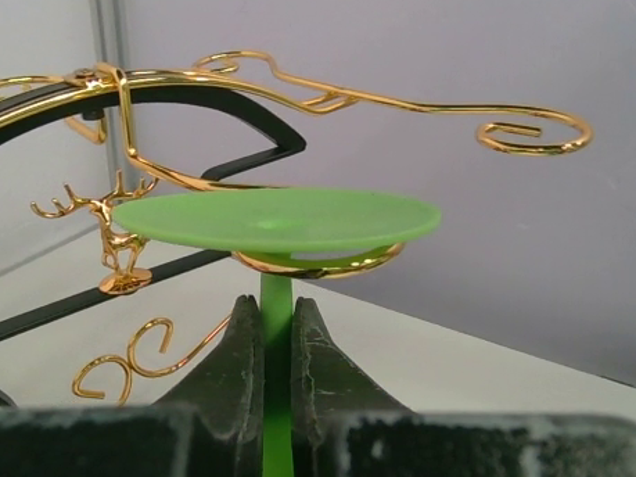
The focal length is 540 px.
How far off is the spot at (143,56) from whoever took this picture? Roughly 67cm.
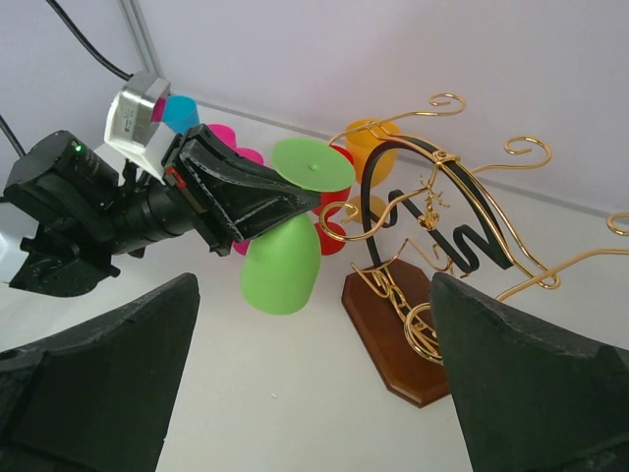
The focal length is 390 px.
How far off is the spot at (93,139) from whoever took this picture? Roughly 92cm.
